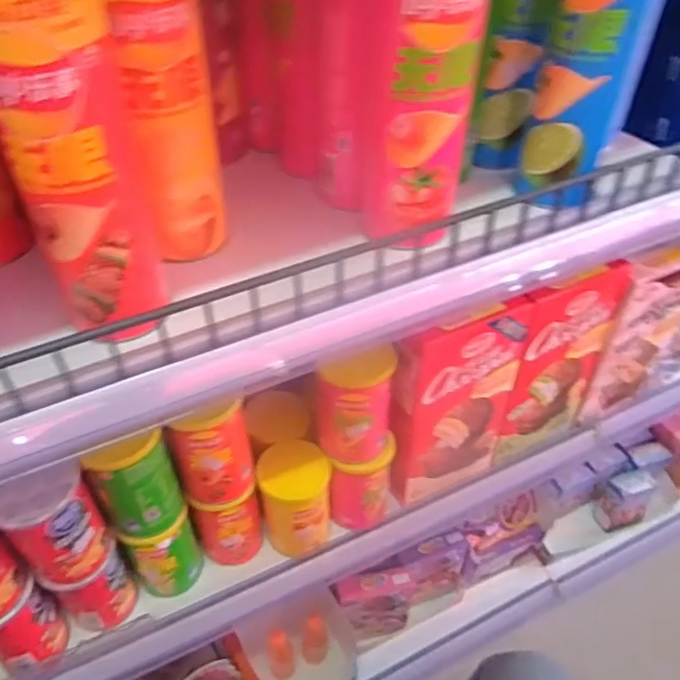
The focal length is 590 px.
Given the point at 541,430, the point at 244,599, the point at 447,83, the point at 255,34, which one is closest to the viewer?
the point at 447,83

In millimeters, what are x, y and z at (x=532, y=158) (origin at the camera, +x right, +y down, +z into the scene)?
(146, -139, 483)

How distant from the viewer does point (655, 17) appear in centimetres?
42.5

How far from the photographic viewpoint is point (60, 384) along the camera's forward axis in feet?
1.130

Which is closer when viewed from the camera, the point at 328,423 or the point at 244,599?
the point at 328,423

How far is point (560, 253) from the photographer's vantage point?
51.4cm

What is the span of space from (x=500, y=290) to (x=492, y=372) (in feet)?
0.323

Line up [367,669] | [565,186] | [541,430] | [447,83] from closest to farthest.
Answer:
[447,83]
[565,186]
[541,430]
[367,669]

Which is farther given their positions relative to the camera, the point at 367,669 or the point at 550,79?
the point at 367,669

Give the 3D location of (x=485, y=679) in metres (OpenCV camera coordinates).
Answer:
(0.147, 0.346, 0.603)

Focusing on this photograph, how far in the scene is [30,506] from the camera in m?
0.405

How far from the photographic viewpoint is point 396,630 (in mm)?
853

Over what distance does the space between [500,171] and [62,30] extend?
1.276ft

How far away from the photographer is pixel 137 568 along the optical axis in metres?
0.555

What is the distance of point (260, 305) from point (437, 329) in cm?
17.3

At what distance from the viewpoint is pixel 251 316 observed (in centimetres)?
38.8

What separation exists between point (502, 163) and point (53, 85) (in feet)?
1.268

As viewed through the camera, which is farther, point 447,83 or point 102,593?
point 102,593

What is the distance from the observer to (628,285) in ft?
1.960

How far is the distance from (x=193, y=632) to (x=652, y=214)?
0.596 meters

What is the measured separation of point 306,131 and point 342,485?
33.3 centimetres

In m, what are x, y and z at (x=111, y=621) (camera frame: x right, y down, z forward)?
(-0.219, 0.269, 0.537)

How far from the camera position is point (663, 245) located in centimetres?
58.9
